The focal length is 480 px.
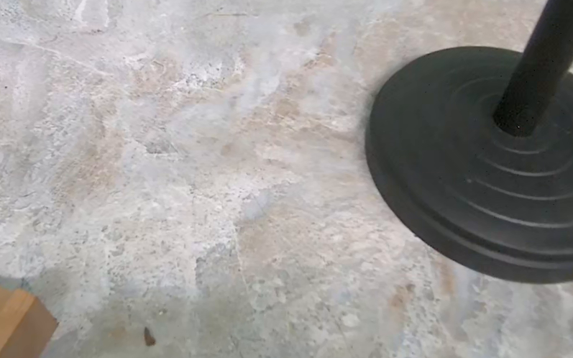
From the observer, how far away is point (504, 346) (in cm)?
18.5

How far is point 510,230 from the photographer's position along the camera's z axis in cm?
19.3

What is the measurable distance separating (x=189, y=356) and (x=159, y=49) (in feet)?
0.51

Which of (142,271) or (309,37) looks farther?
(309,37)

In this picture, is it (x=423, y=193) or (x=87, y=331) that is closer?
(x=87, y=331)

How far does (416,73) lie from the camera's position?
0.23 metres

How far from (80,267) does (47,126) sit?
0.08 meters

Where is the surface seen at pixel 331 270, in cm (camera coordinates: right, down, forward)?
(1.6, 3.2, 19.6)

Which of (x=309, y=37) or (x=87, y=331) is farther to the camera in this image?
(x=309, y=37)

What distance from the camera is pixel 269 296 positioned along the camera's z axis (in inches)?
7.42

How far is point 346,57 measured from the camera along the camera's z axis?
26.3 cm

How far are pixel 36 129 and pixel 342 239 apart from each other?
0.506 feet

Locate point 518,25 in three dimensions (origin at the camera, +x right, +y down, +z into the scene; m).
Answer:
(0.129, -0.082, 0.284)

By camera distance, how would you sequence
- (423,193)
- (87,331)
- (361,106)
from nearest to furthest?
(87,331)
(423,193)
(361,106)

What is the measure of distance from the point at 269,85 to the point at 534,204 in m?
0.13

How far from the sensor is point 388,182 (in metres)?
0.21

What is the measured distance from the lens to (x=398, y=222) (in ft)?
0.69

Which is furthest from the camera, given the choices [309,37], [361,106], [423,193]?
[309,37]

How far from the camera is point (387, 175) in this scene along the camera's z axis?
0.685 feet

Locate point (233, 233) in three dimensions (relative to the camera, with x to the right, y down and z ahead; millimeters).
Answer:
(-23, 20, 201)

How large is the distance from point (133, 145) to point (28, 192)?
0.05 m

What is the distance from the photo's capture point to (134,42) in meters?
0.26

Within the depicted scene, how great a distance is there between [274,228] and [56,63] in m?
0.15
